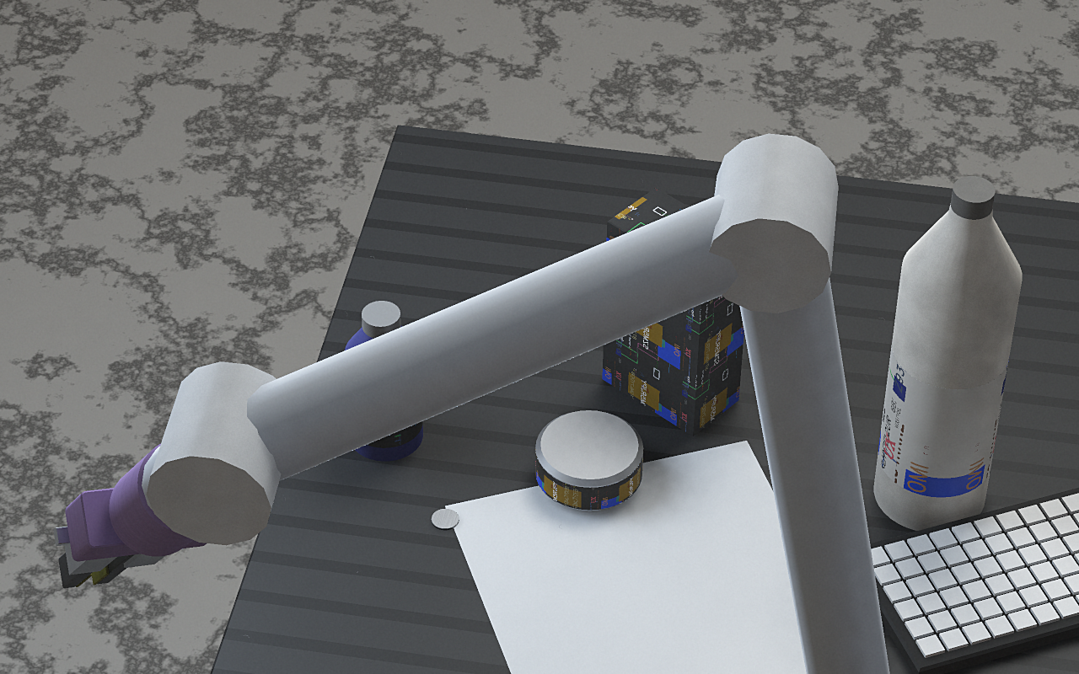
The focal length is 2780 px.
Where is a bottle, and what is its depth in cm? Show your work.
Location: (947, 365)
Endpoints: (892, 344), (1008, 363)
Span in the image = sqrt((1008 - 892)^2 + (363 - 344)^2) = 118 px
Actual span: about 8.6 cm
Distance = focal length * actual span / span in the image = 2780 * 8.6 / 118 = 202.6 cm
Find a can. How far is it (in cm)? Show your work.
Location: (588, 460)
Endpoints: (535, 460), (642, 460)
Span in the image = 642 - 535 = 107 px
Actual span: about 8.4 cm
Distance = focal length * actual span / span in the image = 2780 * 8.4 / 107 = 218.2 cm
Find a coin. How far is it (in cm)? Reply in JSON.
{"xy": [445, 519], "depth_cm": 216.8}
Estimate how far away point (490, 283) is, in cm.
237.6
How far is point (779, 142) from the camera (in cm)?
140.8
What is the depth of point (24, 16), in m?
4.175
